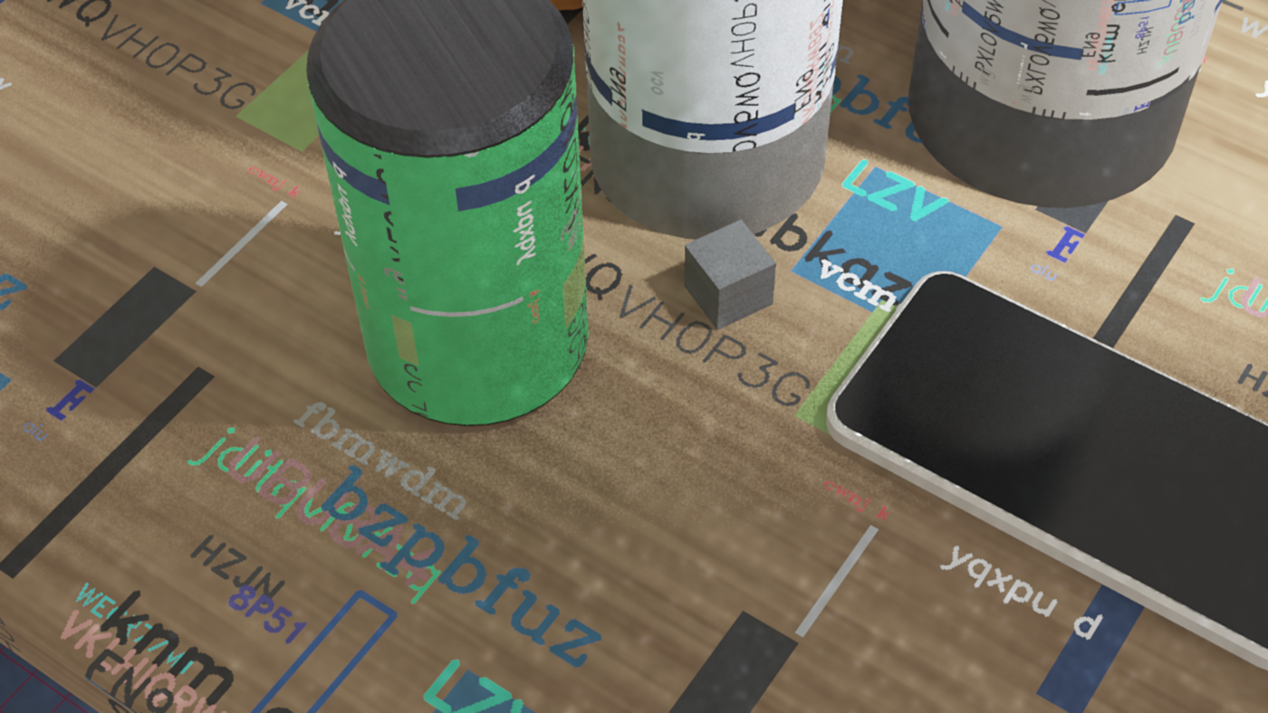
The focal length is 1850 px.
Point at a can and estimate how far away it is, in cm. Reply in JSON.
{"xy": [457, 198], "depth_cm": 45.1}
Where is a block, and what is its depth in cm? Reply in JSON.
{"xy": [729, 274], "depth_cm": 54.2}
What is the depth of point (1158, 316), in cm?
55.5
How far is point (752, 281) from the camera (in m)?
0.545
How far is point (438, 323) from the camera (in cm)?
49.1
